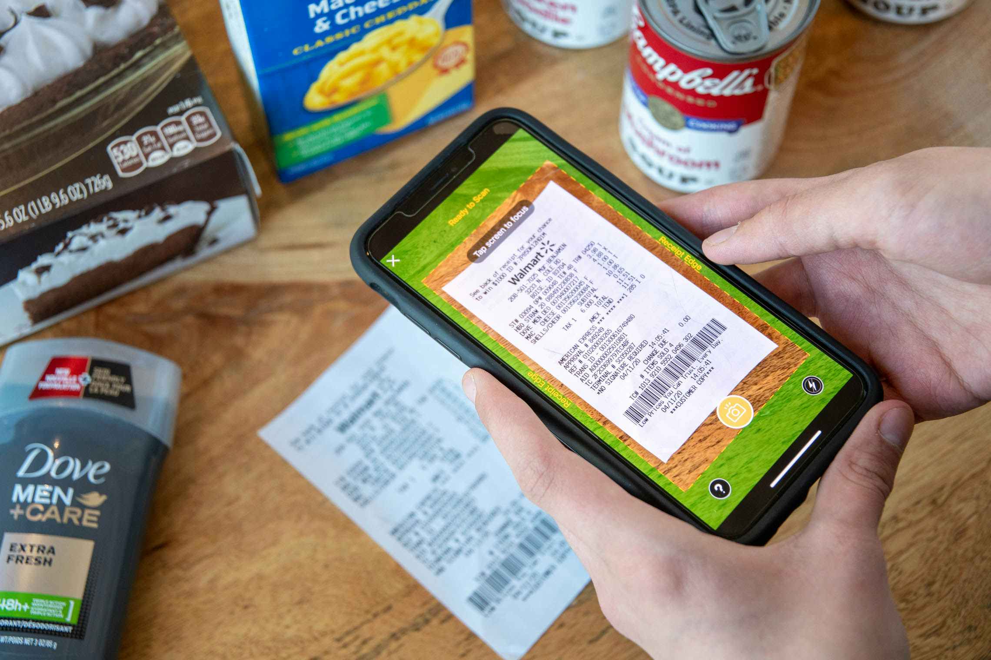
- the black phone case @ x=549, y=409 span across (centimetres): 7.4
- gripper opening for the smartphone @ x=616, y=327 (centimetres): 7.2
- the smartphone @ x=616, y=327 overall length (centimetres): 15.3
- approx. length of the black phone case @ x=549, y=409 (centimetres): 15.5
